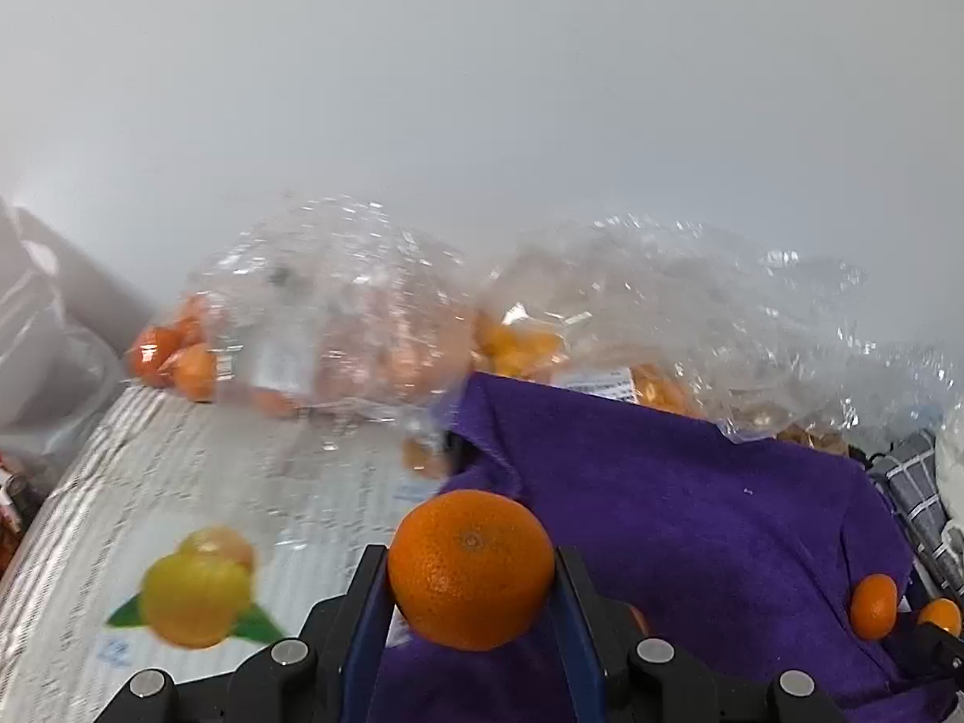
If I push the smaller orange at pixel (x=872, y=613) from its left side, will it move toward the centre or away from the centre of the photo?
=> away from the centre
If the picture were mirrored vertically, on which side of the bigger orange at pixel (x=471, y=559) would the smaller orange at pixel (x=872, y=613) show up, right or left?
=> right
